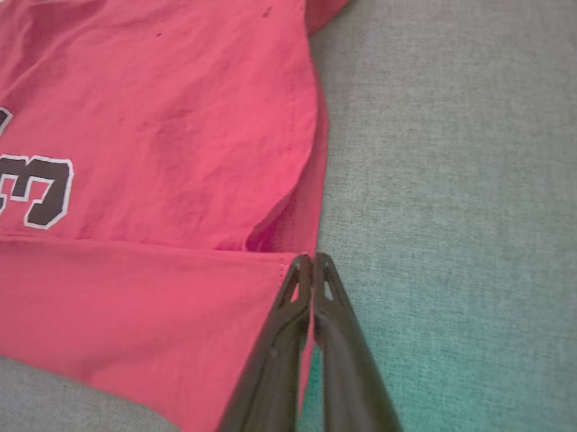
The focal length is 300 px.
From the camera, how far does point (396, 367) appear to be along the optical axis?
11.2cm

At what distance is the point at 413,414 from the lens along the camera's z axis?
0.106 meters

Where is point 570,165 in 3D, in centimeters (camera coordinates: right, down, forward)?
(12.0, -2.2, 11.7)

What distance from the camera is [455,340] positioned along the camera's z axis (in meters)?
0.109

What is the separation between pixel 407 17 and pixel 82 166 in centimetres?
19.7

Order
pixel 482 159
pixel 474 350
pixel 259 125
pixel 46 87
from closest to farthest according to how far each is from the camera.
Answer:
1. pixel 474 350
2. pixel 482 159
3. pixel 259 125
4. pixel 46 87

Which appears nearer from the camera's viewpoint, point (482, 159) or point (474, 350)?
point (474, 350)

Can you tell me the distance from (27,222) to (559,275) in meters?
0.266

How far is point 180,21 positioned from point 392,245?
18.5 centimetres

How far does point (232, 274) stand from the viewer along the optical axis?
0.408ft

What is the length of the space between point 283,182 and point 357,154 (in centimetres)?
3.7

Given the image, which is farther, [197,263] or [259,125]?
[259,125]

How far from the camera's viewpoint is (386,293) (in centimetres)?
12.0

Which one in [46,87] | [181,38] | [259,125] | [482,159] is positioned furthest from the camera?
[46,87]

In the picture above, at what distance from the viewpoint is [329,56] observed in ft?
0.535

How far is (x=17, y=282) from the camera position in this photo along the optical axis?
0.543 feet

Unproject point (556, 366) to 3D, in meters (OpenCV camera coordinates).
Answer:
(0.101, 0.056, 0.098)

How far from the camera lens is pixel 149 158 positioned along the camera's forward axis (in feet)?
0.524

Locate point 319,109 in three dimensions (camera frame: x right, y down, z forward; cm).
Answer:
(1.5, -5.2, 14.9)

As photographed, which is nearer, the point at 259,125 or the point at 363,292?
the point at 363,292

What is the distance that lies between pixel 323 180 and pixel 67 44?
20.1 centimetres

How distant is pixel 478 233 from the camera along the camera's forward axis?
118mm

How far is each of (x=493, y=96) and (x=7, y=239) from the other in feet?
0.868
